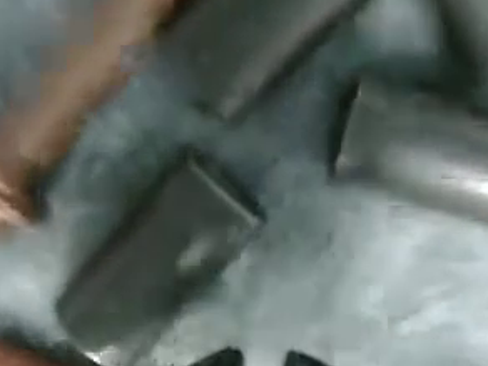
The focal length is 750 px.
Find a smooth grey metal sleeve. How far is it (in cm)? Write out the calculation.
Location: (408, 144)
Opposite edges: (438, 208), (468, 116)
Size in the image = √((468 − 438)² + (208 − 116)²) = 97 px
True size ≈ 1.6 cm
Distance from the camera = focal length × true size ÷ size in the image = 750 × 1.6 ÷ 97 = 12.4 cm
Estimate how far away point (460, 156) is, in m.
0.12
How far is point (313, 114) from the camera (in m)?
0.12
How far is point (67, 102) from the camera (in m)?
0.12
